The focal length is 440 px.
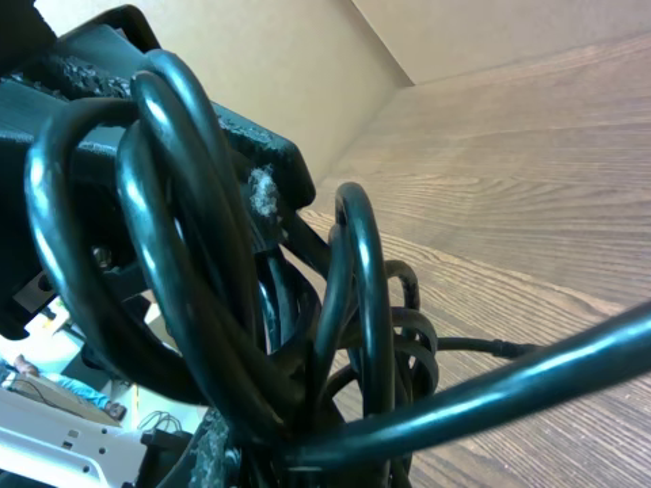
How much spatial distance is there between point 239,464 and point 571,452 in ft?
1.16

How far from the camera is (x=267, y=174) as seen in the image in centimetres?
8.7

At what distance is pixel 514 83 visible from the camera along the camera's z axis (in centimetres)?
72.5

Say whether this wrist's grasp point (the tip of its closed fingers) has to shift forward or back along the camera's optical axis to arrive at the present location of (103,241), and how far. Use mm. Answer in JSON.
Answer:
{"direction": "forward", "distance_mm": 19}

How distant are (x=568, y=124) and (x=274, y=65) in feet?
2.01

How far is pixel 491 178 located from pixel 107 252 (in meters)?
0.57

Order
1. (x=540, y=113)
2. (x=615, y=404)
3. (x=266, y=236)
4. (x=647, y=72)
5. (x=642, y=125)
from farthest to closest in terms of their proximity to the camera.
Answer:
(x=540, y=113), (x=647, y=72), (x=642, y=125), (x=615, y=404), (x=266, y=236)

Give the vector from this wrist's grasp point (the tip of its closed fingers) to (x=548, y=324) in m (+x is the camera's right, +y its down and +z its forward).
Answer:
(0.208, 0.038, 0.318)

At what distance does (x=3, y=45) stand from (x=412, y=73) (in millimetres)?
987

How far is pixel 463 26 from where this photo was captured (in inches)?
30.83

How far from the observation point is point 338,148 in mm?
1057

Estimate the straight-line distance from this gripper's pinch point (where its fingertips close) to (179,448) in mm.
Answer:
381

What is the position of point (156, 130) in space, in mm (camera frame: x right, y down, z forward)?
(-23, -15, 58)

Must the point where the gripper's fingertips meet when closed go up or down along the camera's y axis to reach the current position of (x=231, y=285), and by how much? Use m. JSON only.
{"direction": "up", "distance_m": 0.029}

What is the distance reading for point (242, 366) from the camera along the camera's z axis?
6.0 cm

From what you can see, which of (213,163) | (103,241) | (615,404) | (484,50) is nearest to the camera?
(213,163)

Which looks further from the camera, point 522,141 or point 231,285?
point 522,141

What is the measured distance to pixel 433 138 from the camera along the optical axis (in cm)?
79.4

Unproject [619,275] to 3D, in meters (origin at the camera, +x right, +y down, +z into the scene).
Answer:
(0.252, 0.027, 0.398)

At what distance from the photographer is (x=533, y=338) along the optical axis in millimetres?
413

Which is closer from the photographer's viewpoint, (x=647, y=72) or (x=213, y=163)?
(x=213, y=163)

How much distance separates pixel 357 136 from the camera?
3.497 feet

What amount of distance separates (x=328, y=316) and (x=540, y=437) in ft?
1.14

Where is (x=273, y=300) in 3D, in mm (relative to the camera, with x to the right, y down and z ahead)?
(-11, 12, 90)

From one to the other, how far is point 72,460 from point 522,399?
17.01 inches

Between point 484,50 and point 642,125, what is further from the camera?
point 484,50

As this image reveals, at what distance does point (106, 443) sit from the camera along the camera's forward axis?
385mm
